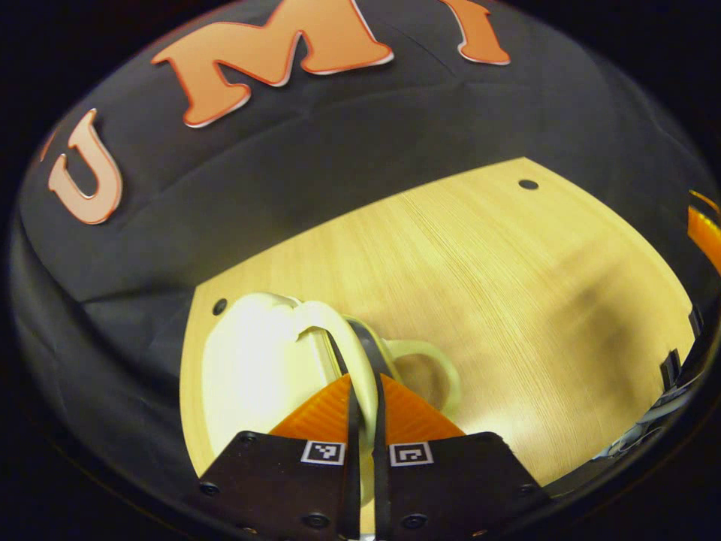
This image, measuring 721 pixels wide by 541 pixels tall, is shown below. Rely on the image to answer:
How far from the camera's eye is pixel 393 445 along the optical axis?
0.202ft

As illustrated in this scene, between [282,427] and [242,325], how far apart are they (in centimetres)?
14.3

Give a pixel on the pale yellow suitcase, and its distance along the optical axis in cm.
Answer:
(255, 368), 16.1 cm

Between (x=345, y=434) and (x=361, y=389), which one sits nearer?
(x=345, y=434)

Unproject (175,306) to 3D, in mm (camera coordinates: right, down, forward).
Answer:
(-636, 137, 636)

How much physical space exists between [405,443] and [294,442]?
0.04m

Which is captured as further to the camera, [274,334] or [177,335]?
[177,335]

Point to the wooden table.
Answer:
(488,285)

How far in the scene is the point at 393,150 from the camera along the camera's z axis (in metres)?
0.45

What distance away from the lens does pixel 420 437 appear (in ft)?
0.23

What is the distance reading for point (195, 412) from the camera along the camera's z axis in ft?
1.17

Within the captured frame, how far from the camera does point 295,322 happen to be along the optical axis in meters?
0.16

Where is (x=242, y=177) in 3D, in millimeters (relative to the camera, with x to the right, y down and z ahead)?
(-231, -206, 397)

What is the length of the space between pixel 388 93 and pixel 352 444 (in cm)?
53.4

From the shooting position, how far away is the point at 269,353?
0.16 meters

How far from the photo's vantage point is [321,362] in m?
0.15

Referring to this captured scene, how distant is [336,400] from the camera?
0.332 feet

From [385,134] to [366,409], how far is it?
0.50 meters

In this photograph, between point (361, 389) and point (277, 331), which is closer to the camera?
point (361, 389)
